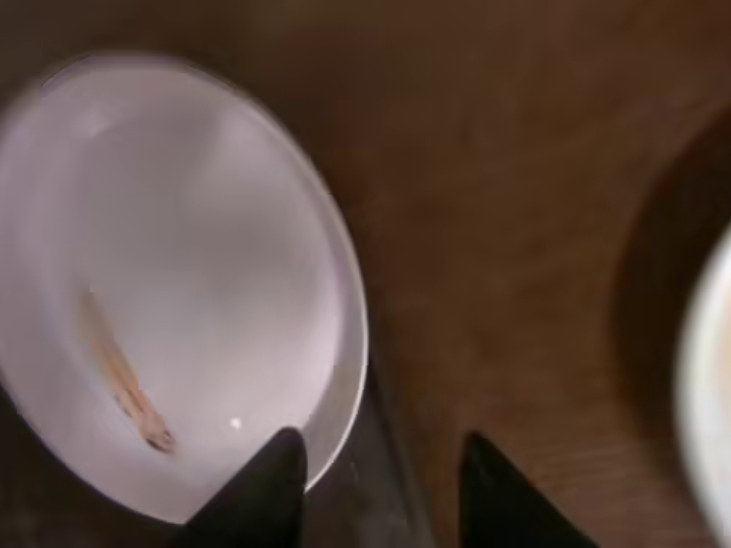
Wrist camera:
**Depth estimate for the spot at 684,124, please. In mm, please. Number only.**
168

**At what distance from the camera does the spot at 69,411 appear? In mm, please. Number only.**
246

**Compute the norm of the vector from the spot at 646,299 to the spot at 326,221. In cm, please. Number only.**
12.6

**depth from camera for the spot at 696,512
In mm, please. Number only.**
168

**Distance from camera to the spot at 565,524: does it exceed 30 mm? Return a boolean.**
True

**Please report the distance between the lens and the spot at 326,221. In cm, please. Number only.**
20.9

